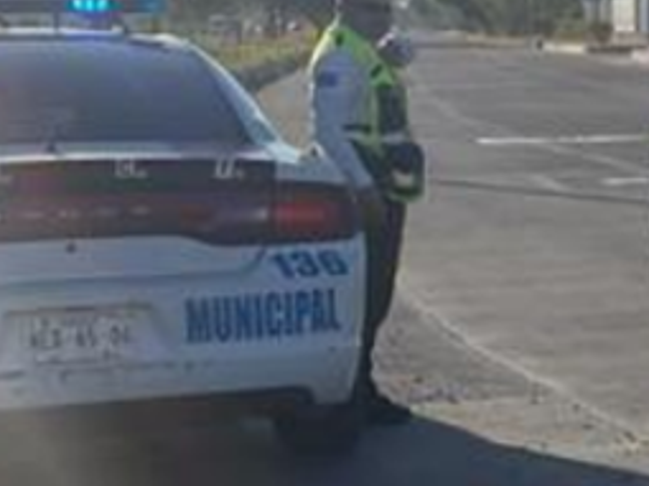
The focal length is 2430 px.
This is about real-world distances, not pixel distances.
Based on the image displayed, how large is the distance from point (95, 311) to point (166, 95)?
1.25m

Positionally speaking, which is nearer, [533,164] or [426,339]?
[426,339]

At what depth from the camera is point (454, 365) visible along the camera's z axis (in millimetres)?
11062

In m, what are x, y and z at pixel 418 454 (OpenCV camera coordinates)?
(0.34, 0.77, 8.86)

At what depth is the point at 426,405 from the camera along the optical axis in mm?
9946

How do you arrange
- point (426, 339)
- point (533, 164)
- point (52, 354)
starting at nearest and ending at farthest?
point (52, 354), point (426, 339), point (533, 164)

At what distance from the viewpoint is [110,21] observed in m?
10.3

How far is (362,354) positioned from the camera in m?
8.72

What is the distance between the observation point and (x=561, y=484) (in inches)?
320

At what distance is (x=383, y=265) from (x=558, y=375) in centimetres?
125

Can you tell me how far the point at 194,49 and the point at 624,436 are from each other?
7.12 feet

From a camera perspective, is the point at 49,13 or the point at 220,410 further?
the point at 49,13

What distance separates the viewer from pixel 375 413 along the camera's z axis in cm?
948

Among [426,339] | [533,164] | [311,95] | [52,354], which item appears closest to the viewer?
[52,354]

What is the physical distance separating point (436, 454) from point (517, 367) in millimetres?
2121

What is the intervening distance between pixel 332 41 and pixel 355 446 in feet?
5.92

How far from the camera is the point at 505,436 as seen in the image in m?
9.13

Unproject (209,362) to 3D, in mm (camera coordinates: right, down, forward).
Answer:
(-360, 378, 7717)

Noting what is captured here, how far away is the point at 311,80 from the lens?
9700 mm

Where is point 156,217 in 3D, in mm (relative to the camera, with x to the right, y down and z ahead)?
(-523, -79, 7652)

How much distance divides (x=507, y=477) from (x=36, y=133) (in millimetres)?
1980

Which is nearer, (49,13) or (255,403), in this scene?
(255,403)

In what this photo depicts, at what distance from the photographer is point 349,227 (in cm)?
795
